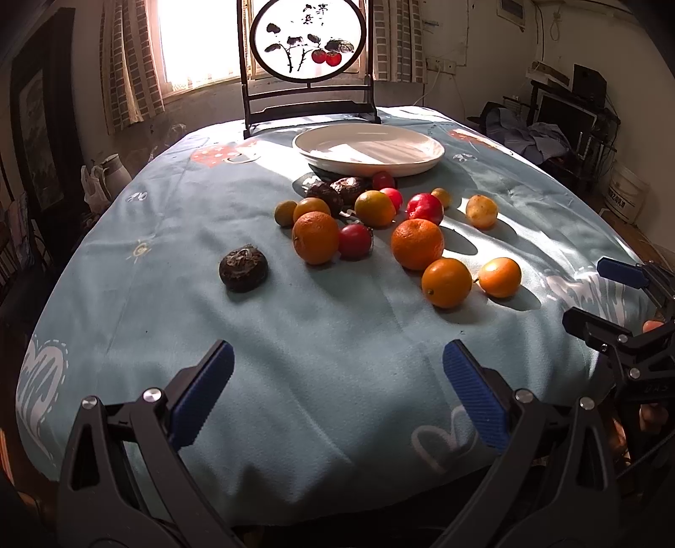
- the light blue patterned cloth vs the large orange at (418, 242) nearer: The light blue patterned cloth.
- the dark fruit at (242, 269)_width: 0.042 m.
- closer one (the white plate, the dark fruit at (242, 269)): The dark fruit.
